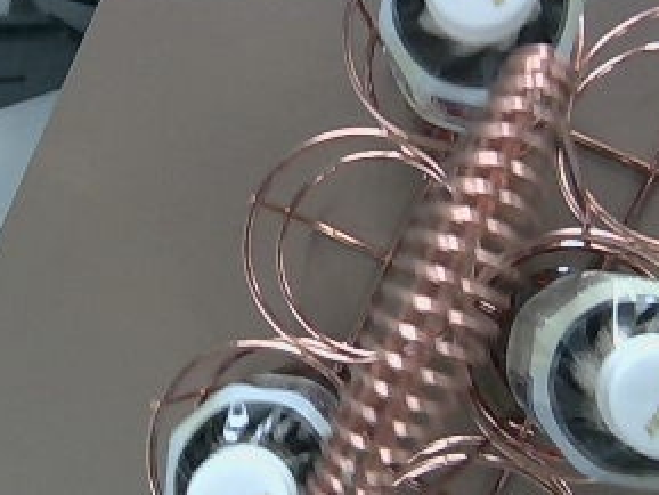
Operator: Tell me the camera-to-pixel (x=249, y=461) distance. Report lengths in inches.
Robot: It's 11.9 in away.
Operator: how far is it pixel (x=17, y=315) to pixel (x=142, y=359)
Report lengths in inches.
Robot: It's about 2.8 in.
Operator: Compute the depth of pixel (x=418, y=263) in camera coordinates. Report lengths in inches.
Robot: It's roughly 11.2 in from the lens.
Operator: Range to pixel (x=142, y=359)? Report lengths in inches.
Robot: Looks like 20.6 in.
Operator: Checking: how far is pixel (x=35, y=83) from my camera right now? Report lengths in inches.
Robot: 23.4 in from the camera.
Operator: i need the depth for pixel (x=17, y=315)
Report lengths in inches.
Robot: 21.1 in from the camera.
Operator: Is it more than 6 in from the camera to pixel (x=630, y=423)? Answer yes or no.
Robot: Yes
